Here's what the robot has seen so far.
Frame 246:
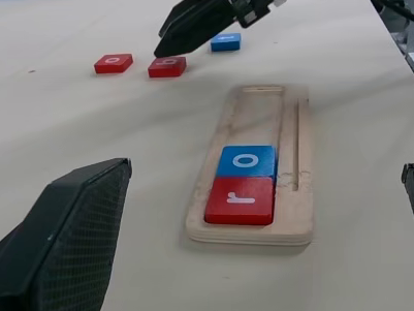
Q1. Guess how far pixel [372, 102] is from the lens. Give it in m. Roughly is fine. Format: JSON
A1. {"result_m": 0.27}

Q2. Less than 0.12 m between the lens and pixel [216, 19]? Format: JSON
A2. {"result": false}

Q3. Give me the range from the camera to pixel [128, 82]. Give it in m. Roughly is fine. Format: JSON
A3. {"result_m": 0.36}

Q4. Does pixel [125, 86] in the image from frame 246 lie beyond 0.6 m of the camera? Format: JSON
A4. {"result": false}

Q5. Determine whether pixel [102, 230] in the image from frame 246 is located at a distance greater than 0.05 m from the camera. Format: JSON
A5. {"result": true}

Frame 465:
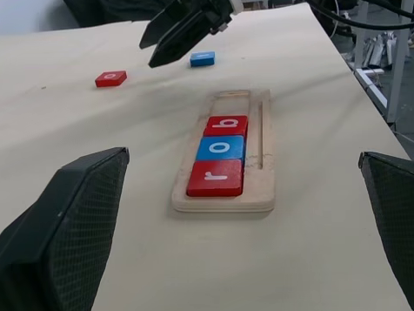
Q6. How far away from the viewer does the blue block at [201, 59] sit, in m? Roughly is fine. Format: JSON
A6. {"result_m": 0.38}

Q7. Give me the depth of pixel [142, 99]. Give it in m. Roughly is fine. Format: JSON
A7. {"result_m": 0.33}

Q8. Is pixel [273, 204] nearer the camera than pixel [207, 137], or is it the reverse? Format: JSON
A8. {"result": "pixel [273, 204]"}

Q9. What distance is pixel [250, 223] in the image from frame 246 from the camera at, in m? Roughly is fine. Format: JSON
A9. {"result_m": 0.18}

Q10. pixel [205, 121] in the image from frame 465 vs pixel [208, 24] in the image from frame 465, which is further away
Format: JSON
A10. {"result": "pixel [208, 24] in the image from frame 465"}

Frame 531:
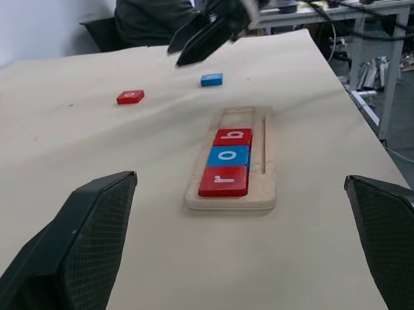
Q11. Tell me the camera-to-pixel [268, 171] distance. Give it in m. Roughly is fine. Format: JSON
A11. {"result_m": 0.21}

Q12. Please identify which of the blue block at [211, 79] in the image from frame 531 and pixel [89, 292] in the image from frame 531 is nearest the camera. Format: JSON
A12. {"result": "pixel [89, 292] in the image from frame 531"}

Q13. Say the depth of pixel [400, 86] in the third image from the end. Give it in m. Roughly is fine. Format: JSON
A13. {"result_m": 0.29}

